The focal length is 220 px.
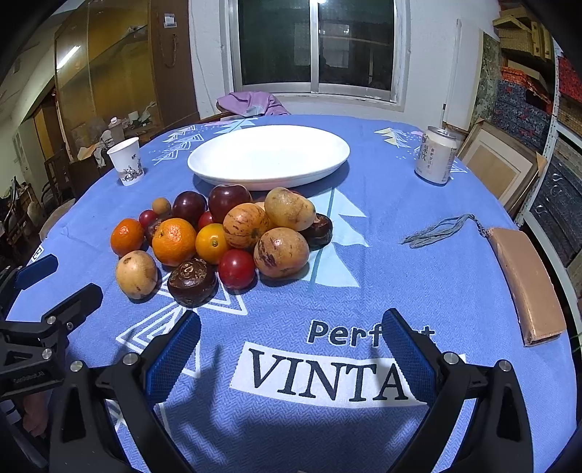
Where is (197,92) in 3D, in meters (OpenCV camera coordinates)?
(-0.658, -1.080, 1.177)

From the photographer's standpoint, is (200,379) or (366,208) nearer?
(200,379)

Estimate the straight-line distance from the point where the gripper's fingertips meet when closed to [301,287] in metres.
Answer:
0.054

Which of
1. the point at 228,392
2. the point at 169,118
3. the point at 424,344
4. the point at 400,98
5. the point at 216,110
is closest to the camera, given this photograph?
the point at 424,344

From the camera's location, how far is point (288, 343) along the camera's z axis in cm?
14.8

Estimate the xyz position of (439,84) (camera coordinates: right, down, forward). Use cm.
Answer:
(93.3, -103.4, 89.2)

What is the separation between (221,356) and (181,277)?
0.235 ft

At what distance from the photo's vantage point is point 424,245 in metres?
0.213

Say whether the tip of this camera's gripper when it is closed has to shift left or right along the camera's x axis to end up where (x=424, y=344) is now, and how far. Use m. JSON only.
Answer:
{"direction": "right", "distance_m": 0.051}

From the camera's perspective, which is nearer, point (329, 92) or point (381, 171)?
point (381, 171)

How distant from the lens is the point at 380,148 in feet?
1.349

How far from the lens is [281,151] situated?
1.232ft

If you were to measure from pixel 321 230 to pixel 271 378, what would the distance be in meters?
0.135

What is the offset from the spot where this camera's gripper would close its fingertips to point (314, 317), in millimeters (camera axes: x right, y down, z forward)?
(15, 16, 34)

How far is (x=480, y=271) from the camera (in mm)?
183

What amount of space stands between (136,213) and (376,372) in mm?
356

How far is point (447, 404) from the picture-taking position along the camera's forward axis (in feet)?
0.134

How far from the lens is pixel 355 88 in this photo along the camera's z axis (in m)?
1.168

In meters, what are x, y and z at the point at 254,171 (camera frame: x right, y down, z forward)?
(-0.057, -0.114, 0.320)

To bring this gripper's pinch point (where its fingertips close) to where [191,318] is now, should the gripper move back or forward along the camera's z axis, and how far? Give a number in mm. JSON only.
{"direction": "back", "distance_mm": 33}

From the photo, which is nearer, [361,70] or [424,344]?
[424,344]

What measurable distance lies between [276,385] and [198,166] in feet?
1.023

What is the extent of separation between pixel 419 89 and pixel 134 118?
202.5 cm

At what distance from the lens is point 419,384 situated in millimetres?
63

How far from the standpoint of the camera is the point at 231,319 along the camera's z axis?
0.165m

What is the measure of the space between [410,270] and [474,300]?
0.255ft

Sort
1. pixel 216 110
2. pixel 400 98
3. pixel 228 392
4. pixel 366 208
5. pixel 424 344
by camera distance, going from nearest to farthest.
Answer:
pixel 424 344, pixel 228 392, pixel 366 208, pixel 400 98, pixel 216 110
